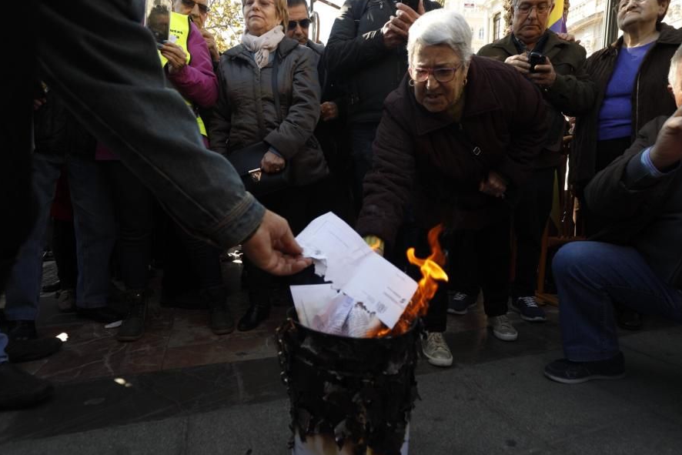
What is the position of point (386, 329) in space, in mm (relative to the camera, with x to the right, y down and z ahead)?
(138, 315, 1378)

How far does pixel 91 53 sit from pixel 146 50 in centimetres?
12

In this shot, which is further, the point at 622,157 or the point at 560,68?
the point at 560,68

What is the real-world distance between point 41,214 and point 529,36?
3.43 metres

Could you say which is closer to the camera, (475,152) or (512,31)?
(475,152)

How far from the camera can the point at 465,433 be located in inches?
71.0

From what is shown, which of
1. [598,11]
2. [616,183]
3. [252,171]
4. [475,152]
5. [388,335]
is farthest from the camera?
[598,11]

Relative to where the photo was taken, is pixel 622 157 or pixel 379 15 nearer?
pixel 622 157

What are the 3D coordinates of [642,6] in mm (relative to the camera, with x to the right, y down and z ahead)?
(1970, -1442, 2967)

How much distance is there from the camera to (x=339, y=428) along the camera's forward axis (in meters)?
1.24

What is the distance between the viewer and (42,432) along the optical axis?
1.84m

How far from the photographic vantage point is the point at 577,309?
91.4 inches

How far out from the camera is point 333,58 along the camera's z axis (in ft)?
10.6

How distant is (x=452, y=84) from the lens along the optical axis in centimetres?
228

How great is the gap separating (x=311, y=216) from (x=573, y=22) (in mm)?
30369

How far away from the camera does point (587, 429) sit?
1.84m

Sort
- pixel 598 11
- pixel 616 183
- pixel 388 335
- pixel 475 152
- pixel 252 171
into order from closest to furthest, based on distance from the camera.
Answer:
pixel 388 335 → pixel 616 183 → pixel 475 152 → pixel 252 171 → pixel 598 11

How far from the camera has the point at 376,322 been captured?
141 centimetres

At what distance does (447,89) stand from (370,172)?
0.57 meters

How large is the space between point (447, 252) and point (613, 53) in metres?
1.88

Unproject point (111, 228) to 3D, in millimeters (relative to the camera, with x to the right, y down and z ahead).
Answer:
(-1580, 7, 3114)

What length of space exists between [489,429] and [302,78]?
7.92ft

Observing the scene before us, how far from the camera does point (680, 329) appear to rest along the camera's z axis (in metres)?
2.93
